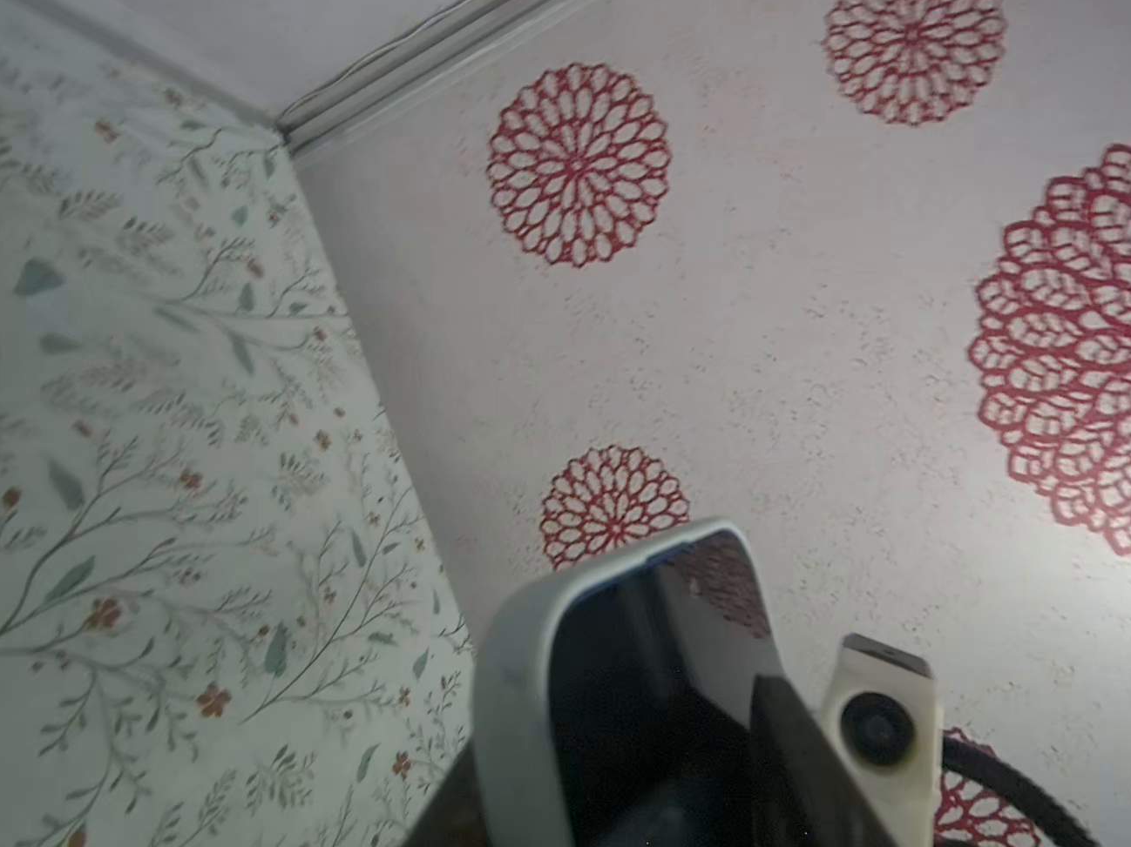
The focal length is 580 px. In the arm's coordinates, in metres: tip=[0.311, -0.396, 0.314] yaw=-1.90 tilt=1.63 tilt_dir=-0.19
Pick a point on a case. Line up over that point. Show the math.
Case: at (511, 672)
Spot straight below the gripper: (640, 714)
Gap right in the image ≈ -0.030 m
Gap up in the image ≈ -0.019 m (as if seen from straight overhead; perspective puts the point's pixel above the landing spot)
Image right, in the arm's axes = (cos(yaw), sin(yaw)) = (cos(-1.90), sin(-1.90)) = (-0.323, -0.946)
Image up, in the arm's axes = (-sin(yaw), cos(yaw)) = (0.946, -0.323)
Move = gap right × image right + gap up × image up = -0.030 × (-0.323, -0.946) + (-0.019) × (0.946, -0.323) = (-0.008, 0.035) m
Goal = tip + move = (0.311, -0.396) + (-0.008, 0.035) = (0.303, -0.361) m
Length of the move = √((-0.008)² + 0.035²) = 0.036 m
Lined up before the move (within 0.02 m)? 0.036 ≥ 0.02, so no
